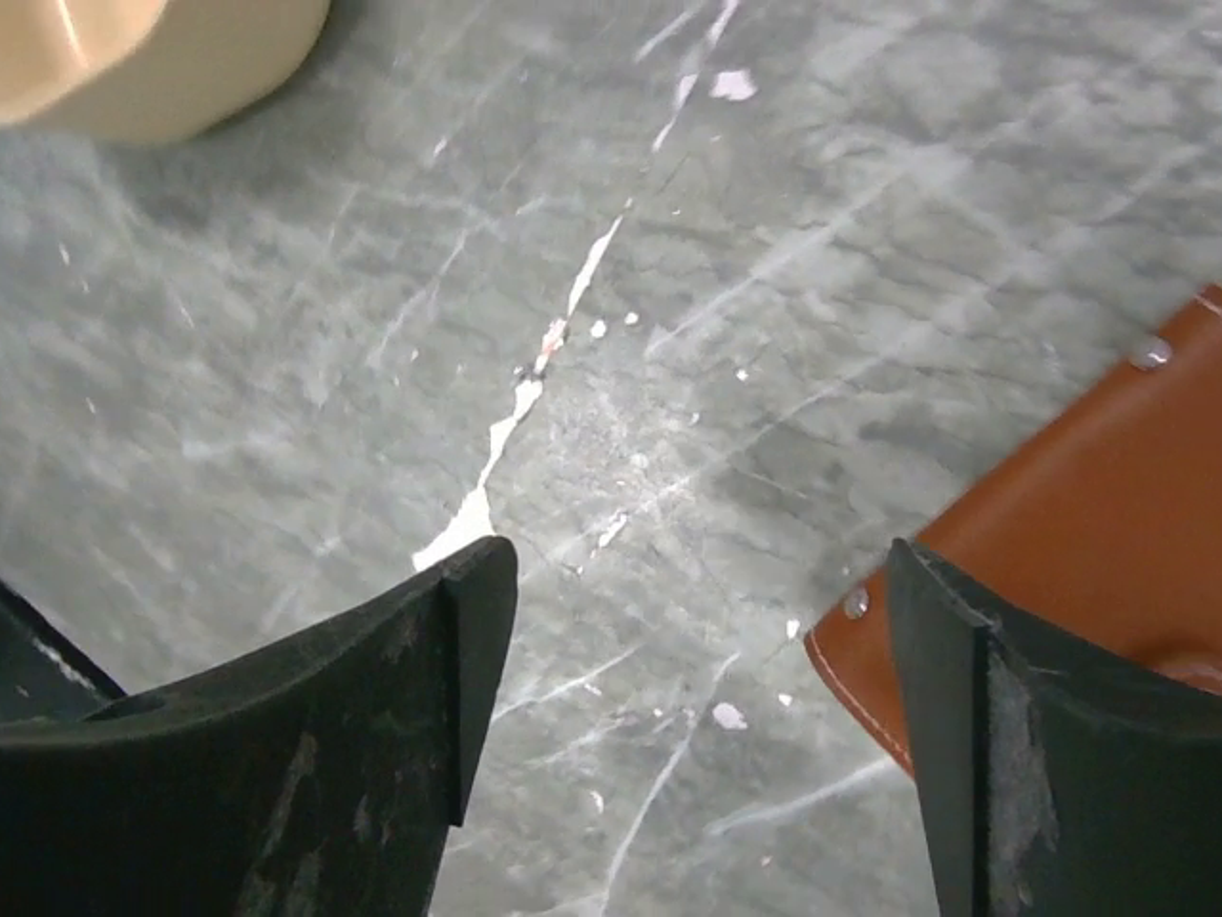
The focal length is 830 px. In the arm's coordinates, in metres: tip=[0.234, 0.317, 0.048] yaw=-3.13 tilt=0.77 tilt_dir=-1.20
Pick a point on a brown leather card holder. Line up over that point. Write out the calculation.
Brown leather card holder: at (1207, 497)
Where the gripper would land: (764, 510)
Gap right in the image ~ 0.086 m
Gap up in the image ~ 0.011 m
Image right, in the arm's axes = (cos(yaw), sin(yaw)) = (cos(-3.13), sin(-3.13)) = (-1.000, -0.012)
Image up, in the arm's axes = (-sin(yaw), cos(yaw)) = (0.012, -1.000)
Move = gap right * image right + gap up * image up = 0.086 * (-1.000, -0.012) + 0.011 * (0.012, -1.000) = (-0.086, -0.012) m
New position = tip + move = (0.234, 0.317) + (-0.086, -0.012) = (0.148, 0.305) m
Length of the move = sqrt((-0.086)**2 + (-0.012)**2) = 0.087 m
Lined up already (within 0.02 m)? 0.087 >= 0.02, so no
